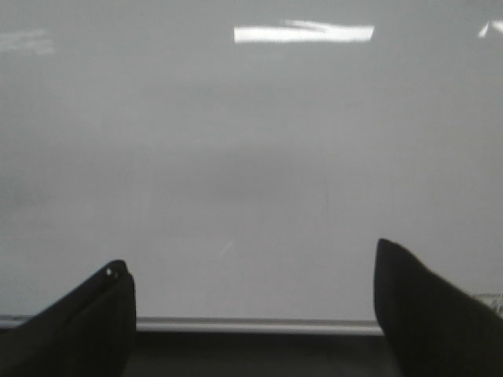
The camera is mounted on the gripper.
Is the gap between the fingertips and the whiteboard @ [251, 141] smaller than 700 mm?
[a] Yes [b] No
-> [a]
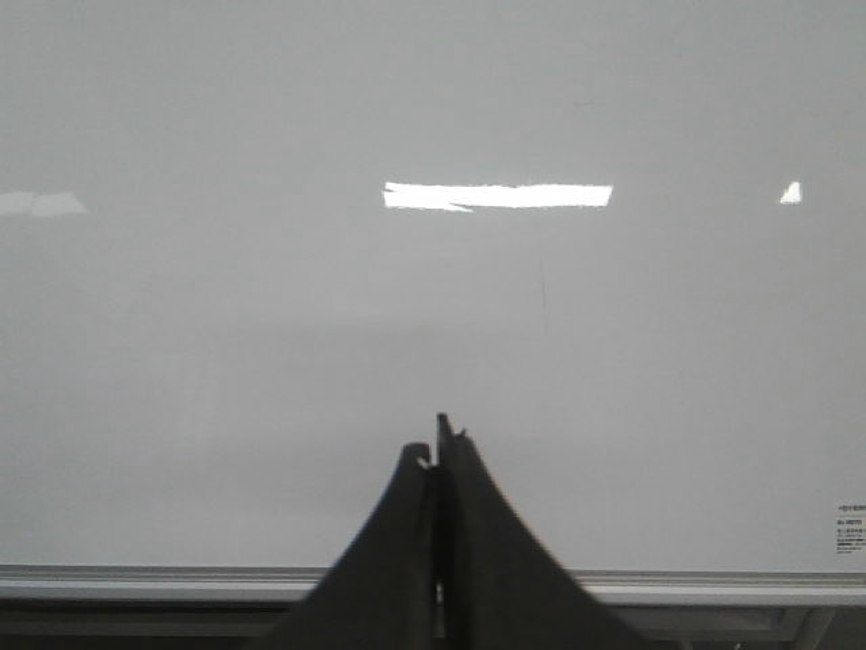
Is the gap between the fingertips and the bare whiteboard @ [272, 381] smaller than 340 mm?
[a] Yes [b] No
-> [a]
